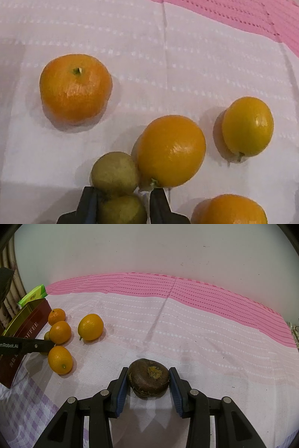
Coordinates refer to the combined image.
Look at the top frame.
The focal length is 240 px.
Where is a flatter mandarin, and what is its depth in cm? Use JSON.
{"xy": [75, 88], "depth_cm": 11.5}
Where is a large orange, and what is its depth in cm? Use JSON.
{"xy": [171, 151], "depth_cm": 11.0}
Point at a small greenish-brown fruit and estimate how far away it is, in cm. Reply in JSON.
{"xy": [123, 218], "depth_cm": 10.5}
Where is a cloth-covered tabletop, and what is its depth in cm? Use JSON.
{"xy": [200, 55], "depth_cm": 18.0}
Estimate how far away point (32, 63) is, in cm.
14.9
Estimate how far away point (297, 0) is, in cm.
27.9
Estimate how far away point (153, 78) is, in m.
0.162
